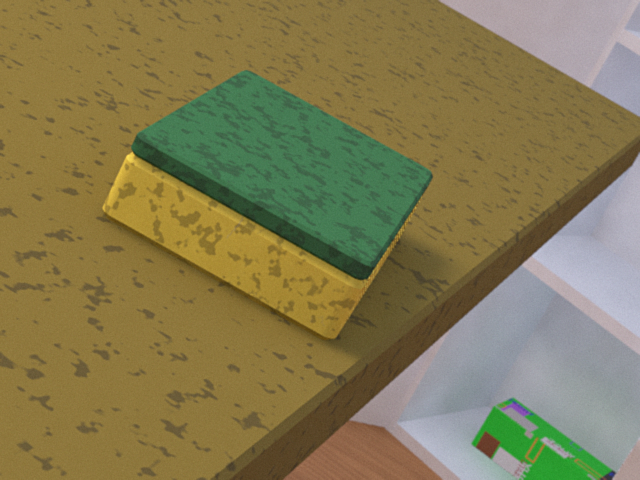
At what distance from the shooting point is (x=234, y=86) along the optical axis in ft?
1.554

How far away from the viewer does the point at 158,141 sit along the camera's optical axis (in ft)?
1.305

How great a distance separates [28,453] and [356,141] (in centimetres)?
21.6

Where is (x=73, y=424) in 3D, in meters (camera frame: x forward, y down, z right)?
(0.308, 0.037, -0.050)

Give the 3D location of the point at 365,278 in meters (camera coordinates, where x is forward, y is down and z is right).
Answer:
(0.394, 0.010, 0.012)

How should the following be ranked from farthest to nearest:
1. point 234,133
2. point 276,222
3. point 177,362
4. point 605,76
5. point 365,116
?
point 605,76 → point 365,116 → point 234,133 → point 276,222 → point 177,362

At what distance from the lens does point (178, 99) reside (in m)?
0.524

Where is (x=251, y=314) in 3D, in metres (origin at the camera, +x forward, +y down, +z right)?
(0.395, 0.019, -0.018)

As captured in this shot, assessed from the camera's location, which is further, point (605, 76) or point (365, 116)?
point (605, 76)

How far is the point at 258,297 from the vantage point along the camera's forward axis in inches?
15.76

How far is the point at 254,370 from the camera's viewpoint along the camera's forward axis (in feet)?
1.205

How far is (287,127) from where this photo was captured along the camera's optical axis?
46.2cm

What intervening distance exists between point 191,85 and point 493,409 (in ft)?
5.241

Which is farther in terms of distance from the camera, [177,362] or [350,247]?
[350,247]

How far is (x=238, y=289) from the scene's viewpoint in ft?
1.317

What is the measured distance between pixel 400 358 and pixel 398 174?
0.058 metres

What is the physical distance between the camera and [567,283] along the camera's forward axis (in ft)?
6.258

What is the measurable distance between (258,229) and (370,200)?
5.2 centimetres

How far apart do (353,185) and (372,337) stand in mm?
49

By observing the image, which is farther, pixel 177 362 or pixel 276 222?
pixel 276 222

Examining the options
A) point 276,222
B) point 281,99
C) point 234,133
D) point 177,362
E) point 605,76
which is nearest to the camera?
point 177,362

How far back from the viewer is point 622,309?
191.9cm

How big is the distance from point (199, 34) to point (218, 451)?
0.312 meters
